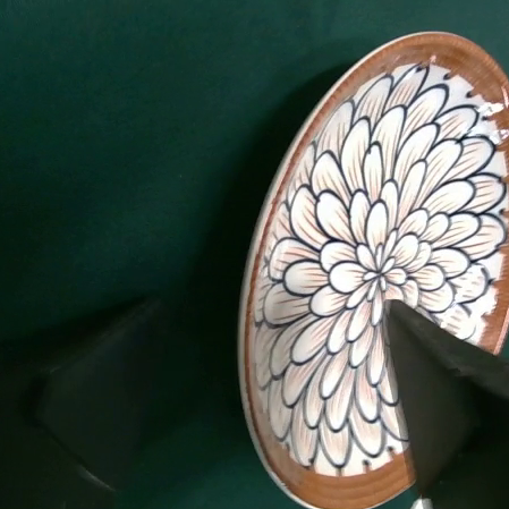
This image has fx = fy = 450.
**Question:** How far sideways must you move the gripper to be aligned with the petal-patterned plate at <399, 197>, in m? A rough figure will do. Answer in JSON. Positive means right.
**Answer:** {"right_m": 0.06}

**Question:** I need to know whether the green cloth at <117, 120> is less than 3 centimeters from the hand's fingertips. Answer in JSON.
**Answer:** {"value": false}

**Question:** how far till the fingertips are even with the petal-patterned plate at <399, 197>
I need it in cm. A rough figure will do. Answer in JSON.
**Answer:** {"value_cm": 8}

